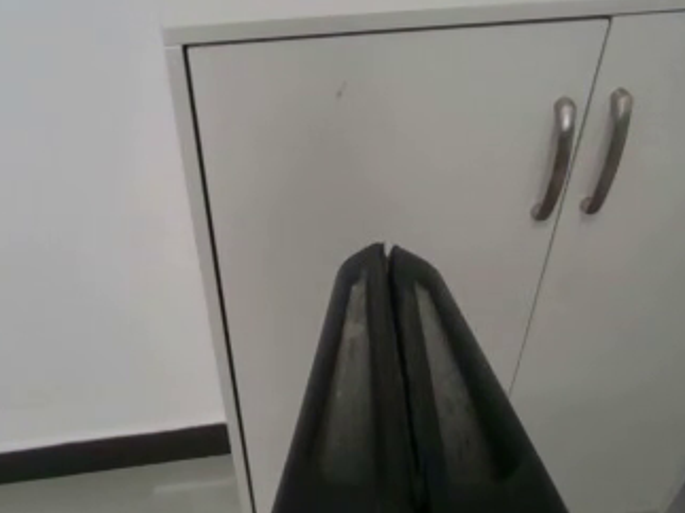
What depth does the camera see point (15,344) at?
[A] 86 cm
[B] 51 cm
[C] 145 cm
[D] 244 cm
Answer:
[A] 86 cm
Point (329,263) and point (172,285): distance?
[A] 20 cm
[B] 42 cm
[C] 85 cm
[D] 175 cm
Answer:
[B] 42 cm
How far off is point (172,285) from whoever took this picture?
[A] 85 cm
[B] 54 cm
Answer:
[A] 85 cm
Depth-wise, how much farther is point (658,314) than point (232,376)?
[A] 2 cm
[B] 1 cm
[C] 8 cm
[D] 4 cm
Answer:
[C] 8 cm
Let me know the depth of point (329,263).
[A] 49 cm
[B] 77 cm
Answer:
[A] 49 cm
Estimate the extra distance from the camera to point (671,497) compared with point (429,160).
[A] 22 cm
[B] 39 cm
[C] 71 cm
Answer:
[B] 39 cm
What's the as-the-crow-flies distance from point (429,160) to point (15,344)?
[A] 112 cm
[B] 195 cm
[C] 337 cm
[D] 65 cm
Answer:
[D] 65 cm
